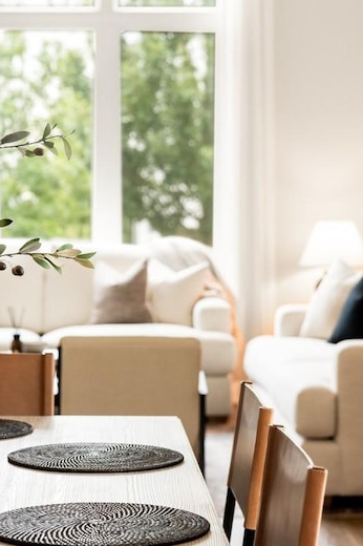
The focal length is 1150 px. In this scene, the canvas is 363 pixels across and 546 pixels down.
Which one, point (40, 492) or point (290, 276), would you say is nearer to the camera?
point (40, 492)

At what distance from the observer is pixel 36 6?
7.62 metres

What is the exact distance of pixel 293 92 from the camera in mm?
7536

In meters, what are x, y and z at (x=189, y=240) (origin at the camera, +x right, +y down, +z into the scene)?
(0.05, -0.21, 7.50)

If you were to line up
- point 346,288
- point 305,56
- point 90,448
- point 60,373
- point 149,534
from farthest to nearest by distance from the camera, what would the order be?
point 305,56 → point 346,288 → point 60,373 → point 90,448 → point 149,534

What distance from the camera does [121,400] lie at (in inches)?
151

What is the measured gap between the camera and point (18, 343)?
16.7ft

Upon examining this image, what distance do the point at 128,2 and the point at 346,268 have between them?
243 cm

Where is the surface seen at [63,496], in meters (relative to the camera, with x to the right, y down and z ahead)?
(-0.19, 0.35, 1.83)

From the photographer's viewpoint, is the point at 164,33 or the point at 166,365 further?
the point at 164,33

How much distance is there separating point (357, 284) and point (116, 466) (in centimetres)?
415

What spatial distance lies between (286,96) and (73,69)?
4.71ft

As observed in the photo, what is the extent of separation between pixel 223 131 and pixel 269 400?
227 centimetres

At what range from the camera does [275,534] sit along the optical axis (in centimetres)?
175

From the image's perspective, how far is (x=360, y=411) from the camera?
4812 millimetres

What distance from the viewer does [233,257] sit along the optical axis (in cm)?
749

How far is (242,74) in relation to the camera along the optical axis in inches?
292

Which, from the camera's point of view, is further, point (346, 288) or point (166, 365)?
point (346, 288)

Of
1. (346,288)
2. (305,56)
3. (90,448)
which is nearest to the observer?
(90,448)

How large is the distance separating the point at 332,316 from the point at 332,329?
74 mm

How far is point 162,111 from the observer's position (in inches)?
302

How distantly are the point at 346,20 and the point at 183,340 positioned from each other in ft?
14.1

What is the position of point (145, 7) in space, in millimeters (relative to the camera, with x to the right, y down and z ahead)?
(-241, -1778, 7637)
